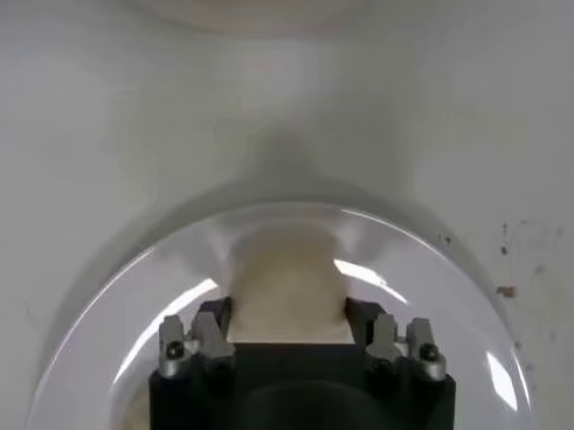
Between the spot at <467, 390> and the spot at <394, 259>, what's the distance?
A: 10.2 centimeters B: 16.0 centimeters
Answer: A
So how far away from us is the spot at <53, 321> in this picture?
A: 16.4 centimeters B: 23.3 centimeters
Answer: B
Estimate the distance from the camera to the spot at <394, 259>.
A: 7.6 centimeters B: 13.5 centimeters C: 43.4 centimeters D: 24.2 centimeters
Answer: D
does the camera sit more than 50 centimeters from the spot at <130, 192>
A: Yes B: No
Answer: B
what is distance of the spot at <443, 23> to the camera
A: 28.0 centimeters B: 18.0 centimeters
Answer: A
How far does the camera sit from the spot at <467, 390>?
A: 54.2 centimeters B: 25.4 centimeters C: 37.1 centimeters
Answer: B
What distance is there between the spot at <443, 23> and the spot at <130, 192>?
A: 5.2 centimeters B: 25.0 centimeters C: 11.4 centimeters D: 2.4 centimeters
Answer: B
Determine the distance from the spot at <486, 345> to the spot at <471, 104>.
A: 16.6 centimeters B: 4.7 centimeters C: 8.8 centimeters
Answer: A
